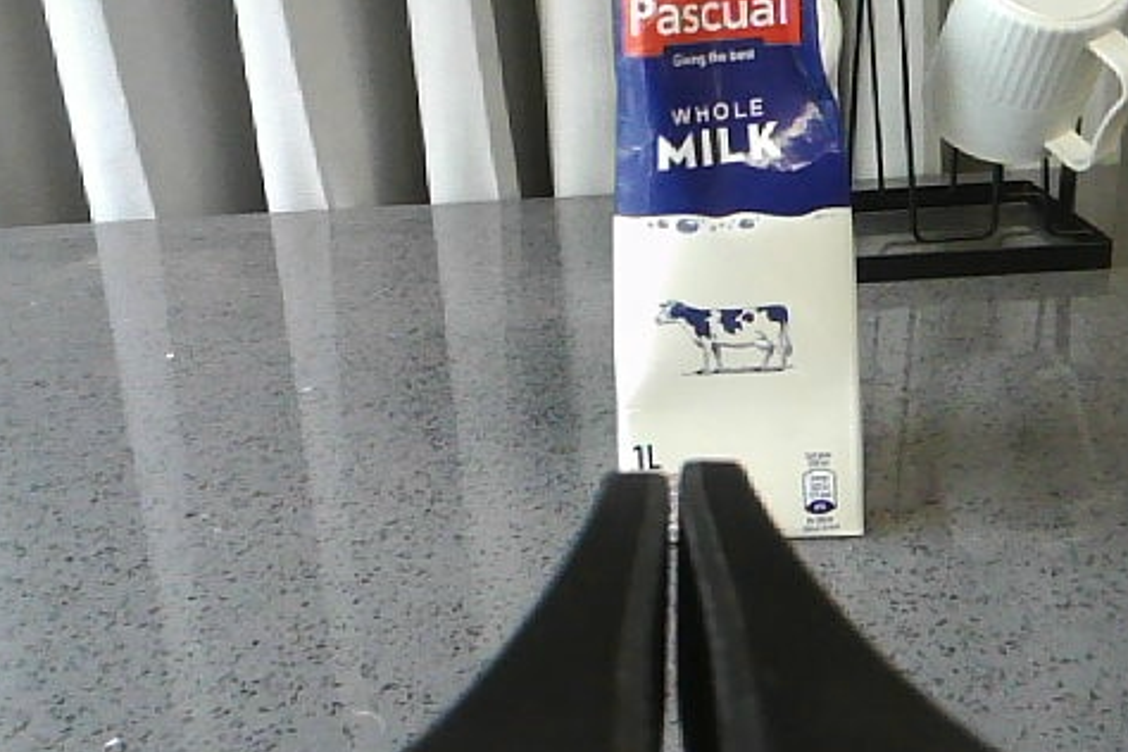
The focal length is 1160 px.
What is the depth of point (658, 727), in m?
0.082
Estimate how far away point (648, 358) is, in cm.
33.8
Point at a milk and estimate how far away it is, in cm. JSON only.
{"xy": [731, 203], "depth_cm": 32.2}
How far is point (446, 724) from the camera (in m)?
0.070
